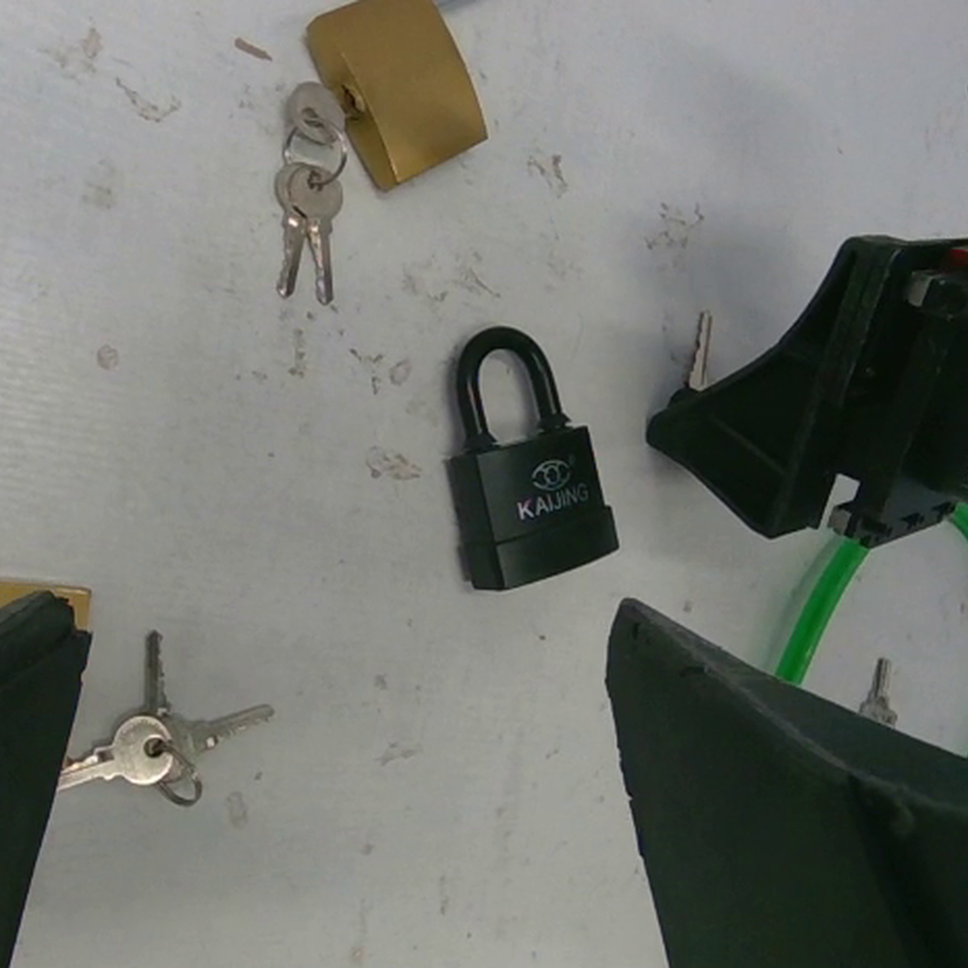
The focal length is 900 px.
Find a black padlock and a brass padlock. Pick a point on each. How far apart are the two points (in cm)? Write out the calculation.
Black padlock: pixel (528, 493), depth ≈ 30.7 cm
Brass padlock: pixel (387, 57), depth ≈ 28.8 cm
Gap across the image ≈ 14.8 cm
Depth gap = 30.7 − 28.8 = 1.9 cm
Total distance = √(gap across the image² + depth gap²) = √(14.8² + 1.9²) = 14.9 cm
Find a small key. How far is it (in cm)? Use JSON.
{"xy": [314, 196], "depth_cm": 29.1}
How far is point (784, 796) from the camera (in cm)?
8.2
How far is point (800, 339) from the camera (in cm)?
29.8
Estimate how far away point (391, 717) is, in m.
0.311
